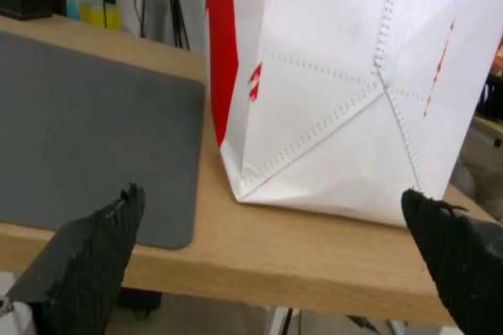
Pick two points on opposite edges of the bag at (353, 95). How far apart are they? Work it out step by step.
Real size ~ 22.8 cm
Endpoints: (210, 95), (480, 95)
Size in pixels = 480 - 210 = 270 px
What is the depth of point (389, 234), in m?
0.28
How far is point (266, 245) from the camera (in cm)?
22.9
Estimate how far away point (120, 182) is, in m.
0.25
